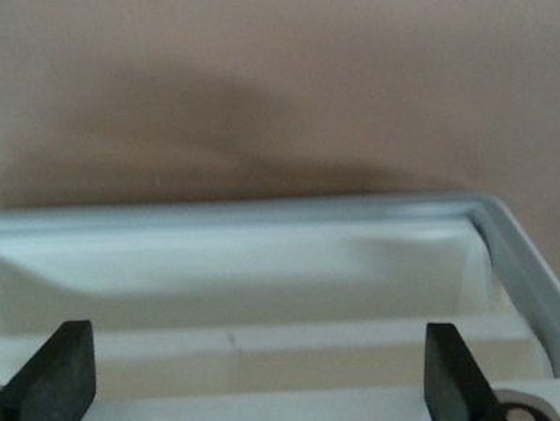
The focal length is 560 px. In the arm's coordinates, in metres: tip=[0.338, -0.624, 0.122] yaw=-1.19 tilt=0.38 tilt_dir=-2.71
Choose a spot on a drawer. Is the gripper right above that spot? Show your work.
Drawer: pixel (232, 289)
Going straight down, the gripper lands at: (266, 148)
Gap right in the picture ≈ -0.021 m
Gap up in the picture ≈ -0.074 m
Picture right, in the arm's axes = (cos(yaw), sin(yaw)) = (cos(-1.19), sin(-1.19)) = (0.372, -0.928)
Picture up, in the arm's axes = (-sin(yaw), cos(yaw)) = (0.928, 0.372)
Move = gap right × picture right + gap up × picture up = -0.021 × (0.372, -0.928) + (-0.074) × (0.928, 0.372) = (-0.076, -0.008) m
New position = tip + move = (0.338, -0.624) + (-0.076, -0.008) = (0.262, -0.632) m
Length of the move = √((-0.076)² + (-0.008)²) = 0.076 m
Lined up (within 0.02 m)? 0.076 ≥ 0.02, so no
